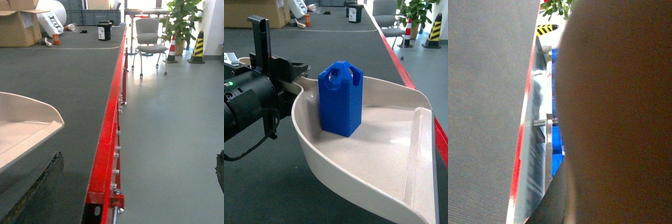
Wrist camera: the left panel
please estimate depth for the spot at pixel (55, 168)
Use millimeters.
90 mm
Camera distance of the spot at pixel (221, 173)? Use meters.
0.091 m
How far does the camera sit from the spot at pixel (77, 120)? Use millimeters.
545 mm
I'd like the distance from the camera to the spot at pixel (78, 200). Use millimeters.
311 mm
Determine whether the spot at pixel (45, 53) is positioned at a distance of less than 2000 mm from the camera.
yes
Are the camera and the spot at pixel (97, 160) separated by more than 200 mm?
yes
